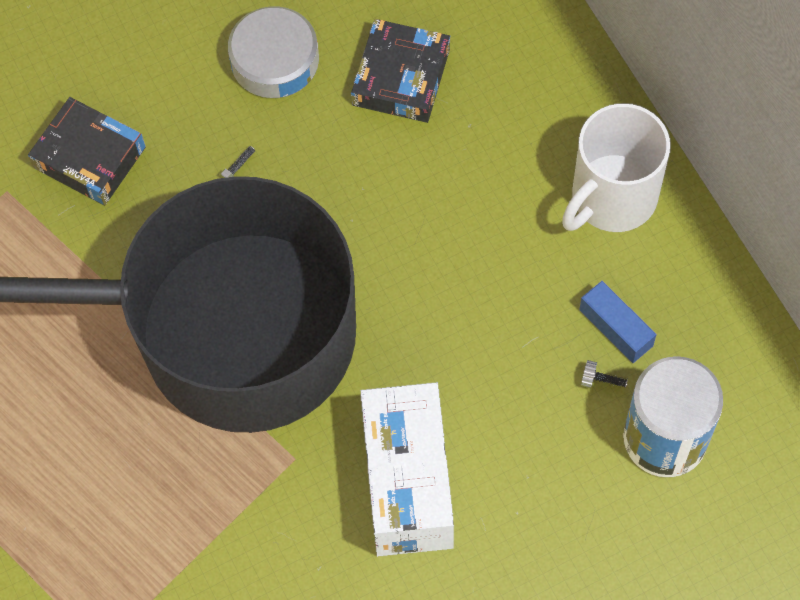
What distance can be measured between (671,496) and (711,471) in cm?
4.3

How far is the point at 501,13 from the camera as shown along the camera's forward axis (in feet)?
6.19

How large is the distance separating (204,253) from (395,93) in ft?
0.77

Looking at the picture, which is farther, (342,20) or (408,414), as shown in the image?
(342,20)

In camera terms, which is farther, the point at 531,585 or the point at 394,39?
the point at 394,39

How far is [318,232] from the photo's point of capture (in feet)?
5.68

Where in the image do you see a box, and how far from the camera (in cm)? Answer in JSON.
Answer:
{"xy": [401, 70], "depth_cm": 183.5}

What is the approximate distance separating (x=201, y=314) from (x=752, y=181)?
1.662 feet

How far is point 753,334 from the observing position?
175.4 cm

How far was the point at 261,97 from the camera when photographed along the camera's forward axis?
6.095 ft

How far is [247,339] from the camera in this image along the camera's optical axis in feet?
5.76

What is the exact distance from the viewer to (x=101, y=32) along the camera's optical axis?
188.9cm

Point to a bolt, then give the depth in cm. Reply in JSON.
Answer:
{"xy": [602, 377], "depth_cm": 172.4}

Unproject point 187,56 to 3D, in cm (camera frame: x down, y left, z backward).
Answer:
(-23.5, 20.5, -187.7)

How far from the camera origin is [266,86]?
1832mm

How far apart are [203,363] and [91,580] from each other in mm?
217

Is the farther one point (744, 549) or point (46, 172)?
point (46, 172)

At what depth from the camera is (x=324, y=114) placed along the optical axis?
6.067 ft

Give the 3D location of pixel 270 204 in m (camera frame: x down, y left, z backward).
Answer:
(-0.085, 0.115, -1.733)
